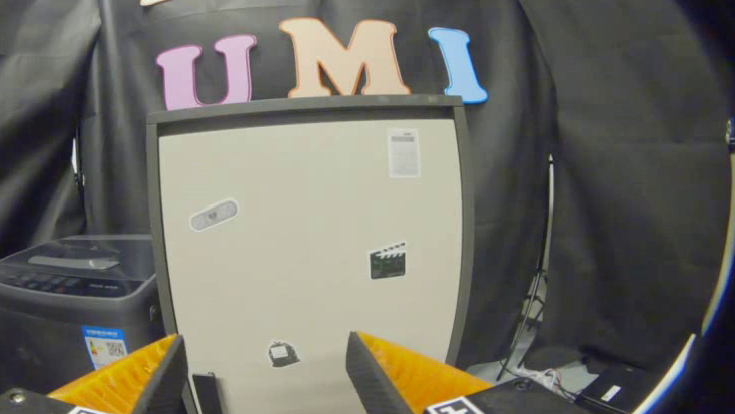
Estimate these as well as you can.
Along the camera's viewing axis, the pale cabinet near (312, 274) is 29 centimetres out.
Relative to the camera, the washing machine near (66, 298) sits at a depth of 26 centimetres.
The distance from the camera to the spot at pixel (127, 224) is 75 centimetres.
The depth of the spot at pixel (39, 293) is 25 centimetres.
Comparing how far the spot at pixel (66, 10) and the spot at pixel (210, 382) are from the camera, the nearer is the spot at pixel (210, 382).
From the viewpoint of this photo, the spot at pixel (427, 183) is 31 centimetres away.
The depth of the spot at pixel (291, 187) is 28 centimetres.
The 3D distance between the washing machine near (66, 298) and the pale cabinet near (312, 274) comes to 31 centimetres.
